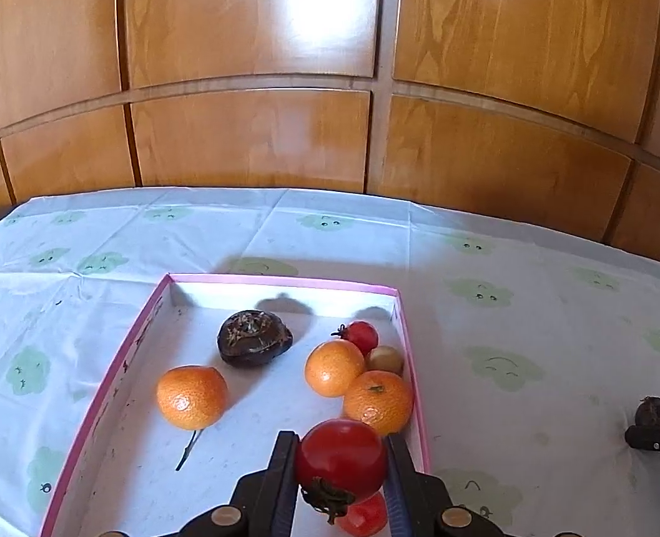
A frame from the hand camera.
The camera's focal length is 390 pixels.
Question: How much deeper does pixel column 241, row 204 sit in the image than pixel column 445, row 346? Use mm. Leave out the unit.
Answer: 195

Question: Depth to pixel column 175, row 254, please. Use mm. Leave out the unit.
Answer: 376

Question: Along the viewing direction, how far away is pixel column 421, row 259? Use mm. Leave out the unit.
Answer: 389

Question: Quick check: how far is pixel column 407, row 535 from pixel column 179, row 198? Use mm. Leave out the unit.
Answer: 515

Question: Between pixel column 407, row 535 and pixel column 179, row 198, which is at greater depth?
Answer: pixel column 179, row 198

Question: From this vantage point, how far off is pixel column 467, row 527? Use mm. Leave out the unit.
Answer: 60

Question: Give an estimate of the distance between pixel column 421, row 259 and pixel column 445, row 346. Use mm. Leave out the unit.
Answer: 125

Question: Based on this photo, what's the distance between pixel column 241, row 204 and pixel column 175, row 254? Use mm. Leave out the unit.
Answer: 131

